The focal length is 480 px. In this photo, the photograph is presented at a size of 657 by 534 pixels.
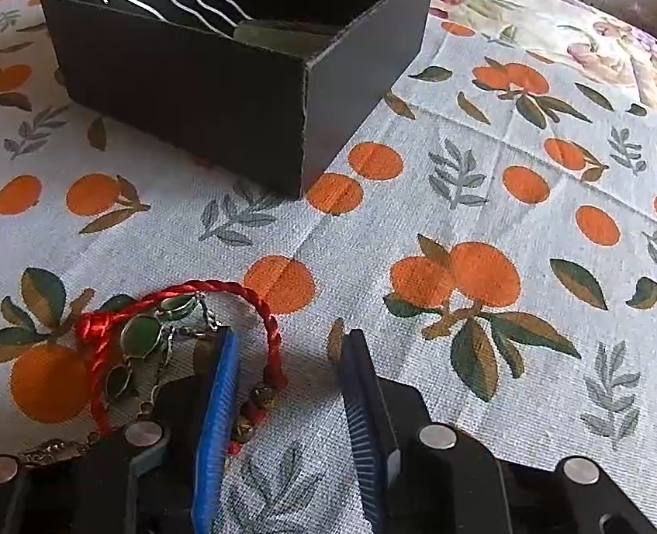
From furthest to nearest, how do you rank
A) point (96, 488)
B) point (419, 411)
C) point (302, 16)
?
point (302, 16), point (419, 411), point (96, 488)

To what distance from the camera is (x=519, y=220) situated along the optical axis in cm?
17.0

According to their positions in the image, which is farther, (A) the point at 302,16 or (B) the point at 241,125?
(A) the point at 302,16

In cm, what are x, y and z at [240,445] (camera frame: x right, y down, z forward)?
(-2.2, 4.6, 11.6)

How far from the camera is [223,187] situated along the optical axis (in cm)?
16.6

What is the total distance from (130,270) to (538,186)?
15.8 centimetres

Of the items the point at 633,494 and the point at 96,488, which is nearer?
the point at 96,488

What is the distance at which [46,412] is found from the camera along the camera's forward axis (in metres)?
0.113

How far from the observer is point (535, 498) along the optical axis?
0.071 m

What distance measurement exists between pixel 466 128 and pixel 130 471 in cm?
18.6

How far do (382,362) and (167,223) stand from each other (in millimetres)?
84

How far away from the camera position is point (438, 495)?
2.84 inches

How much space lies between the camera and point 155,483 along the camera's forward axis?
0.071m

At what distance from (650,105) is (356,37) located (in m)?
0.933

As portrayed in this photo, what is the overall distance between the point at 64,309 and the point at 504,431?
0.135m

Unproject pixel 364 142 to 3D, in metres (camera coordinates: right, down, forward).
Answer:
(0.015, -0.049, 0.187)

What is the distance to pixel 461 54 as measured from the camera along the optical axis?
0.237 meters

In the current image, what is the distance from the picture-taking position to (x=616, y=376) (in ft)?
0.444

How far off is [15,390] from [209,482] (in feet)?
0.264

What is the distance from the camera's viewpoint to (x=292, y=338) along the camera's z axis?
0.445 ft

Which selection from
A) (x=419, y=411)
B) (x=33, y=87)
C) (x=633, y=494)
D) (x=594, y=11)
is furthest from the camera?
(x=594, y=11)

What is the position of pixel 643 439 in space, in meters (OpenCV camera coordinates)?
(0.102, 0.057, 0.122)

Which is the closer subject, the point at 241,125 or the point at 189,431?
the point at 189,431
